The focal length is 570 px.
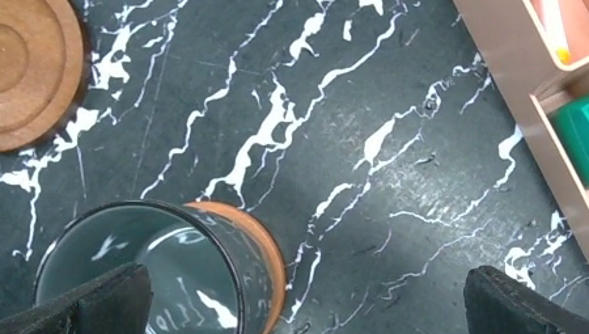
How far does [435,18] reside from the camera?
0.317 metres

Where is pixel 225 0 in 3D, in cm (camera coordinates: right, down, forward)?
(-3.8, -9.4, 33.6)

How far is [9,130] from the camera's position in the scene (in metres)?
0.338

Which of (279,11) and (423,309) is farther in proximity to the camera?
(279,11)

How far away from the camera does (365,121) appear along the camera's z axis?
31.7cm

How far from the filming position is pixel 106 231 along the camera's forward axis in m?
0.255

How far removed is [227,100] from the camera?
0.330m

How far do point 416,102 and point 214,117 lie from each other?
11.5 cm

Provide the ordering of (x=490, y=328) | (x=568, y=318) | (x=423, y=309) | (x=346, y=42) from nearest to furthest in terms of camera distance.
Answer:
(x=568, y=318) → (x=490, y=328) → (x=423, y=309) → (x=346, y=42)

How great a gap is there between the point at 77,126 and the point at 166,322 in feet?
0.412

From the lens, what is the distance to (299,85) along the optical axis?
325 millimetres

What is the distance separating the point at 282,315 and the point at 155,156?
0.116m

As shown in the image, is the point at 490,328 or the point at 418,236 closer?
the point at 490,328

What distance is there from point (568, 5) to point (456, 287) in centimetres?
16.3

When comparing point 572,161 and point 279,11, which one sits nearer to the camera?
point 572,161

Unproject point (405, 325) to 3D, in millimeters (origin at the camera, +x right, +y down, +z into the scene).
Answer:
(61, 87, 303)

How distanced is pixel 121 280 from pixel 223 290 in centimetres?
19.1

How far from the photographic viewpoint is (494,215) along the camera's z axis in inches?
11.87

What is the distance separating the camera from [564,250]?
0.294 metres

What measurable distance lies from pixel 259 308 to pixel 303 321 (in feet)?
0.220

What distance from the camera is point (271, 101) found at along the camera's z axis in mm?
326

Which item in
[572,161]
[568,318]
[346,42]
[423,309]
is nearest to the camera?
[568,318]

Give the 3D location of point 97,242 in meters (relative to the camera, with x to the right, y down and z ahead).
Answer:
(-0.087, 0.034, 0.257)
